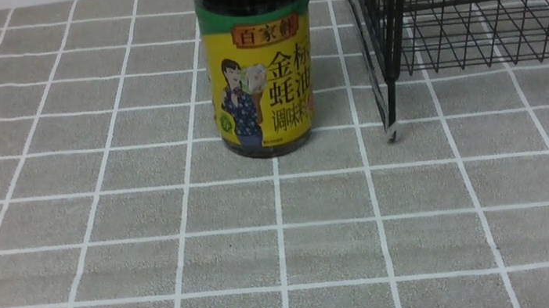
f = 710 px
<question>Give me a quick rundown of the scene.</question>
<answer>A container with a yellow and green label, Chinese text and a cartoon woman stands on a grey surface with a white grid pattern. To its right is part of a black wire rack or basket. The front of the surface is clear.</answer>
<question>How much farther from the viewer is the spot at pixel x=100, y=8 than the spot at pixel x=116, y=220? [centimeters] Answer in a sentence.</question>
<answer>From the viewpoint, the spot at pixel x=100, y=8 is farther than the spot at pixel x=116, y=220 by approximately 19.0 centimeters.</answer>
<question>does the spot at pixel x=152, y=87 sit closer to the lens than the bottle near x=258, y=57 does</question>
<answer>No</answer>
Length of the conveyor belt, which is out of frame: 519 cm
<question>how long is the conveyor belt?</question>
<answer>The conveyor belt is 519 cm long.</answer>
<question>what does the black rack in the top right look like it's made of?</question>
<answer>It looks like it's made of black metal wire.</answer>
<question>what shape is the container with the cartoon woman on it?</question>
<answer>It's roughly cylindrical.</answer>
<question>How far do you reckon the spot at pixel x=477, y=250 is from the spot at pixel x=336, y=256? [centimeters] Answer in a sentence.</question>
<answer>The distance of the spot at pixel x=477, y=250 from the spot at pixel x=336, y=256 is about 6.5 centimeters.</answer>
<question>How far is the spot at pixel x=440, y=58 from me, looking through this camera? [centimeters] Answer in a sentence.</question>
<answer>The spot at pixel x=440, y=58 lies at roughly 45.7 centimeters from the camera.</answer>
